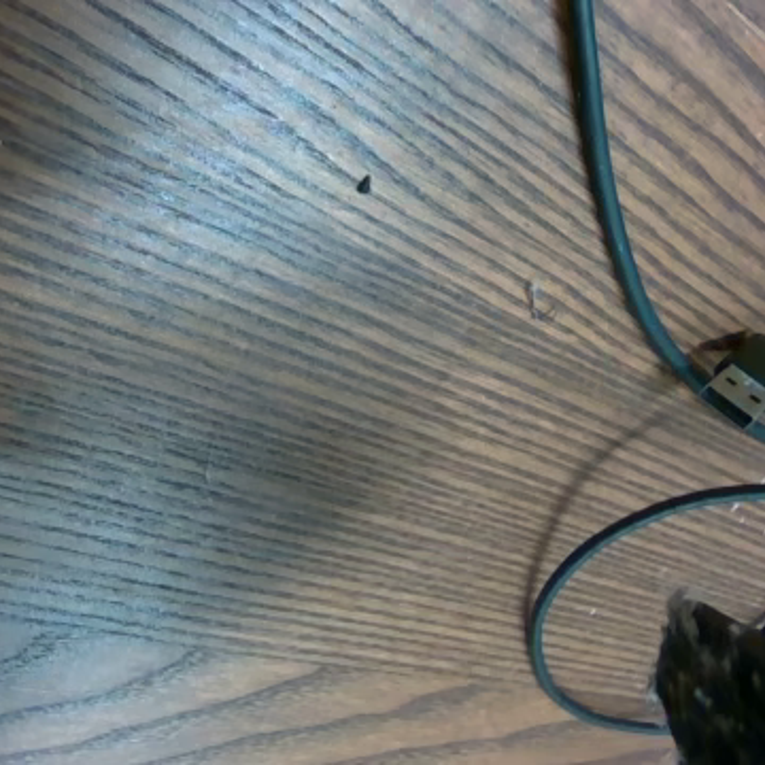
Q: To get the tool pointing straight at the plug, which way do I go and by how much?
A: right by 100mm / up by 5mm
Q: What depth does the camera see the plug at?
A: 159mm
